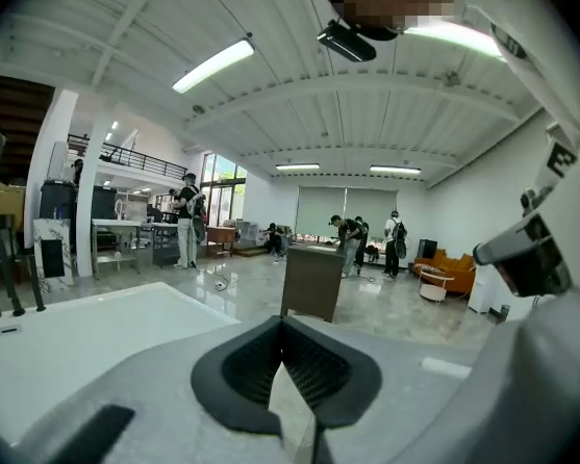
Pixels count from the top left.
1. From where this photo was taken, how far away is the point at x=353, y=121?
2.352 meters
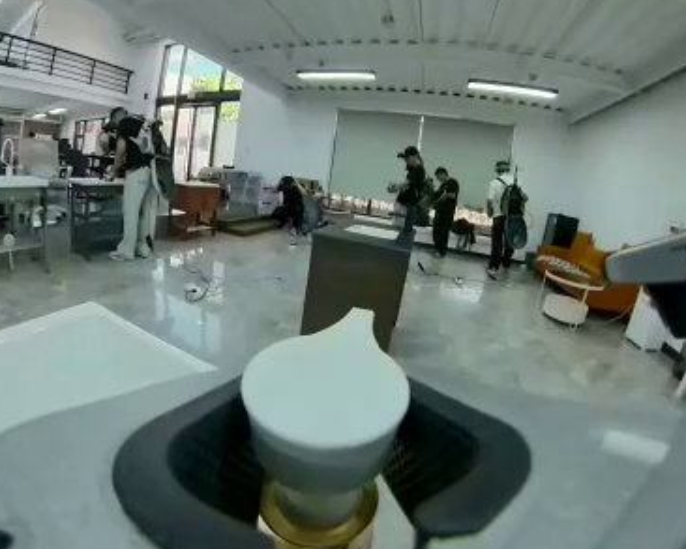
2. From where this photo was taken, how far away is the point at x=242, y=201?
5.171 meters
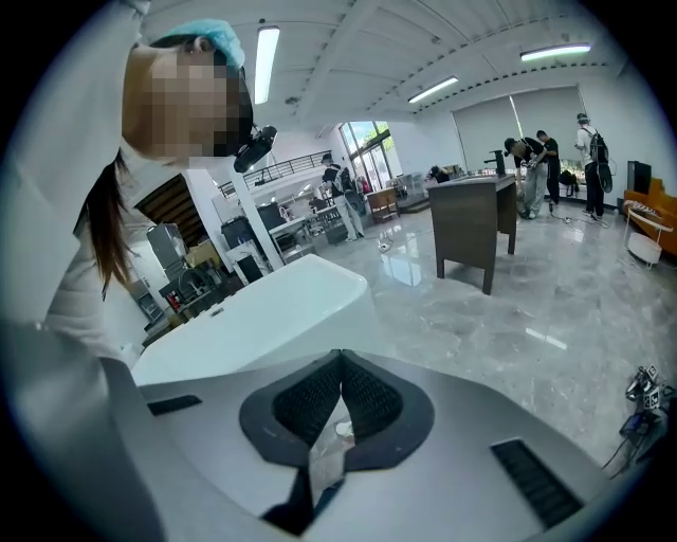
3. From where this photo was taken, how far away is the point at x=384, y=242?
2.493 meters
